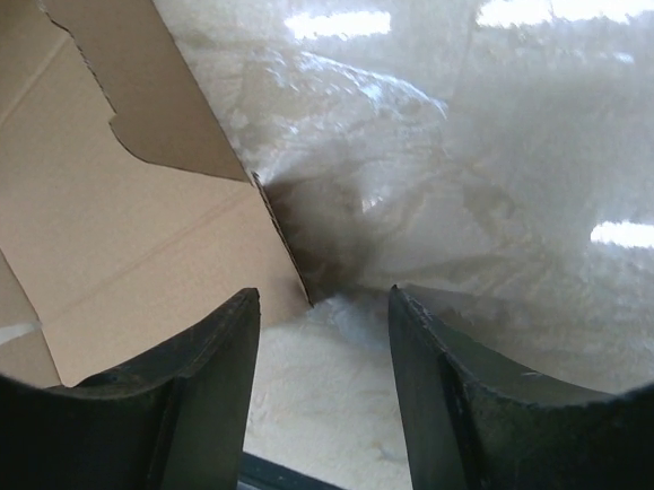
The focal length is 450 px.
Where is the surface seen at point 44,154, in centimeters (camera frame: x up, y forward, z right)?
(4.4, 21.1, -13.6)

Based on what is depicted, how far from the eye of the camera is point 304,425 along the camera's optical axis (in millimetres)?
189

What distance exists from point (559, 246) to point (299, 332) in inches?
3.84

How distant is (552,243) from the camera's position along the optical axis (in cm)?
12.6

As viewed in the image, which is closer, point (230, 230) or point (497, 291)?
point (497, 291)

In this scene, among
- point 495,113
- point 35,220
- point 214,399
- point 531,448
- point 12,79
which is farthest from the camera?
point 35,220

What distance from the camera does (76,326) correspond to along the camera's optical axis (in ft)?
0.797

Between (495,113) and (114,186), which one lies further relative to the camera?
(114,186)

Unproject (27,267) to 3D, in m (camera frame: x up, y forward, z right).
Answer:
(-0.012, 0.247, -0.168)

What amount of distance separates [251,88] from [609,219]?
4.62 inches

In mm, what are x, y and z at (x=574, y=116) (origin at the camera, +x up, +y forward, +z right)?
(33, 114, 64)

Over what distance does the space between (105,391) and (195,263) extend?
12.7 cm

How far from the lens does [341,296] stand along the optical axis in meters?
0.162

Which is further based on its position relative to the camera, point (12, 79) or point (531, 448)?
point (12, 79)

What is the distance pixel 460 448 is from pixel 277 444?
5.92 inches

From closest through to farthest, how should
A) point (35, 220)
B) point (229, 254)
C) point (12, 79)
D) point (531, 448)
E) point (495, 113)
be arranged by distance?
point (531, 448) < point (495, 113) < point (229, 254) < point (12, 79) < point (35, 220)

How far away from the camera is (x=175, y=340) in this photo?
0.319ft

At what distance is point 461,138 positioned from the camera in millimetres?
128

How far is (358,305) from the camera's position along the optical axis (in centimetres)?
16.0

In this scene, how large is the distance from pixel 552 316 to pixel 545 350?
0.039 feet

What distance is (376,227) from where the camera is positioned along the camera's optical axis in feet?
0.485

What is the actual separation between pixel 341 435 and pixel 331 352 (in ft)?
0.125

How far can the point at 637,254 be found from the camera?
11.7 cm
